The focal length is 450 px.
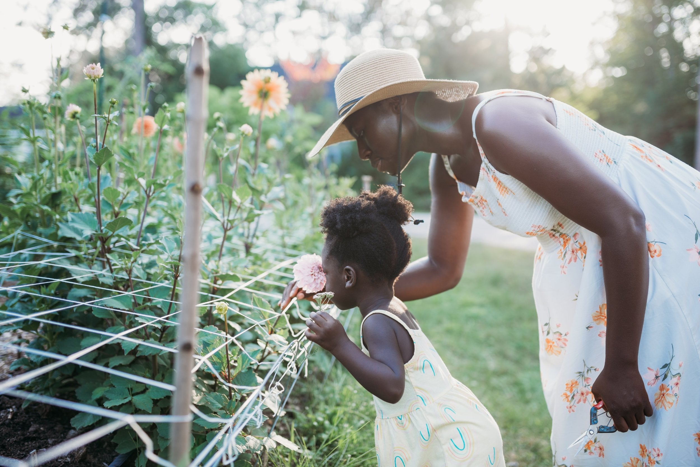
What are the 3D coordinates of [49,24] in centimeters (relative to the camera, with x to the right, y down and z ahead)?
(-116, -81, 176)

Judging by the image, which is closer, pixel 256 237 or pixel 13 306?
pixel 13 306

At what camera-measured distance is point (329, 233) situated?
1489 mm

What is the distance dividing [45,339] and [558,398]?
5.93ft

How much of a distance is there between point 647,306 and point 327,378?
5.55ft

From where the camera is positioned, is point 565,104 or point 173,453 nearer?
point 173,453

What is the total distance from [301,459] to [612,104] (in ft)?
64.6

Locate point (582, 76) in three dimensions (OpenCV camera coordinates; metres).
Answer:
(10.83, -7.31, 21.11)

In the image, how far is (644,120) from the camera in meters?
15.5

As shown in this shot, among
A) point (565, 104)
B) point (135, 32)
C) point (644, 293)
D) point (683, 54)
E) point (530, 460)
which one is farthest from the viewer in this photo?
point (683, 54)

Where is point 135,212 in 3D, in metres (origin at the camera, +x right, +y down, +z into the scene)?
(-1.21, -0.12, 2.55)

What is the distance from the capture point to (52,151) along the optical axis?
6.10 ft

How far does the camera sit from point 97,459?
1.42 metres

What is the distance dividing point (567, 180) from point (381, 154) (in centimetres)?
64

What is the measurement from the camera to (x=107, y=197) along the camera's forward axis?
4.98 ft

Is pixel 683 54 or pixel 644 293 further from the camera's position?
pixel 683 54

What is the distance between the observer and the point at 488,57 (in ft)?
51.2

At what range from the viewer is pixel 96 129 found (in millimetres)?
1378

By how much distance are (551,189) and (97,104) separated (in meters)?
2.55

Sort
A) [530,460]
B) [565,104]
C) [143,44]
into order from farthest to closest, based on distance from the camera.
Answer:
1. [143,44]
2. [530,460]
3. [565,104]

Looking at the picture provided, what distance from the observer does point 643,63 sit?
16.5 metres

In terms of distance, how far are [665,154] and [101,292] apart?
1.95m

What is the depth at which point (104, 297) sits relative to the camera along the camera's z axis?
149 centimetres
